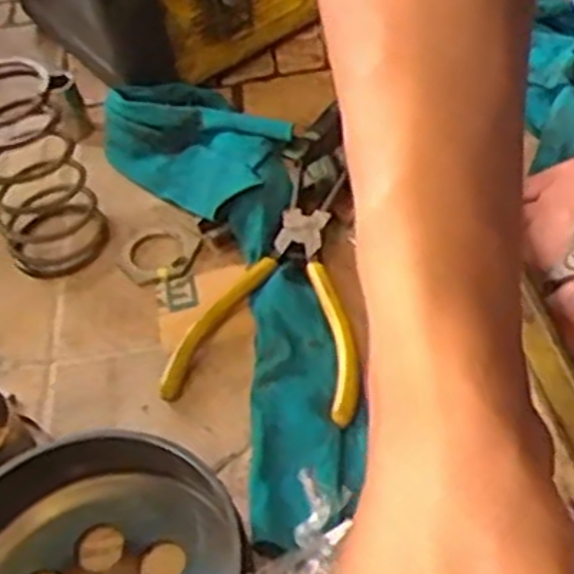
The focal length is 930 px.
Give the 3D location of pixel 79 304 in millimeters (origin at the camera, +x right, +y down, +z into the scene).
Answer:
(-103, 9, 470)

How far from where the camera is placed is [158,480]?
1.246 ft

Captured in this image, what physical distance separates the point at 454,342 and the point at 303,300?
212 mm

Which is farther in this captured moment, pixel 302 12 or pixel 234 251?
pixel 302 12

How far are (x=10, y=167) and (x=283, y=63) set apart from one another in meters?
0.191

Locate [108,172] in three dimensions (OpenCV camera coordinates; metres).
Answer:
(-0.100, -0.064, 0.523)

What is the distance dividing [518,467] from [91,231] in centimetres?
31.1

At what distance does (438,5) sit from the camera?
0.880ft

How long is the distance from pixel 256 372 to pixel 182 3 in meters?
0.224

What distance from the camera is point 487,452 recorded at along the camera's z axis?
0.227 metres

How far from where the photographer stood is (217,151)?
494 mm

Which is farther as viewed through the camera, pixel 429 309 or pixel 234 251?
pixel 234 251

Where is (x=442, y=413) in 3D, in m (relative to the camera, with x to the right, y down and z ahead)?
(0.039, 0.031, 0.230)

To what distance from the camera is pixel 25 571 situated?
373 millimetres

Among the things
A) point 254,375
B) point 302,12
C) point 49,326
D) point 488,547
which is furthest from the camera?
point 302,12

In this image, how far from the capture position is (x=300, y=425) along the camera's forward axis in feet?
1.313

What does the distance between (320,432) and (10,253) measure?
0.636 ft

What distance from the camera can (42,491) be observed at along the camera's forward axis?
380 millimetres

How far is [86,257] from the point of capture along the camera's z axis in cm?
48.4

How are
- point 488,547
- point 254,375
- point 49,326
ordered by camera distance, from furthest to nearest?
point 49,326
point 254,375
point 488,547

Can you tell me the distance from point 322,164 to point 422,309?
25.9cm

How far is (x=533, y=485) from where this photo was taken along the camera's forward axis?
0.744ft

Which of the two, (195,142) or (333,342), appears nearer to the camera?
(333,342)
